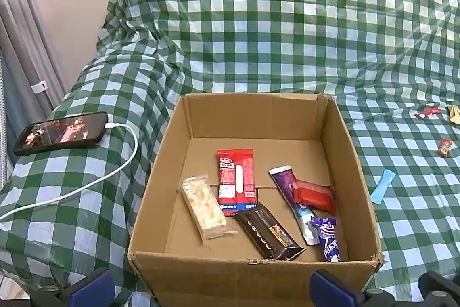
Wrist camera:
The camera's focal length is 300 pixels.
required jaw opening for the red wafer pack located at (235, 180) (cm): 5.7
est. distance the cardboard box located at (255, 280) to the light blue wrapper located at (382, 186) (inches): 13.3
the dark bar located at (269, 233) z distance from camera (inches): 16.0
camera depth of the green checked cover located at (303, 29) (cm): 65.6
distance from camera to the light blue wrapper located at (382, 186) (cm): 49.1
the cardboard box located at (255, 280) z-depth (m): 0.311
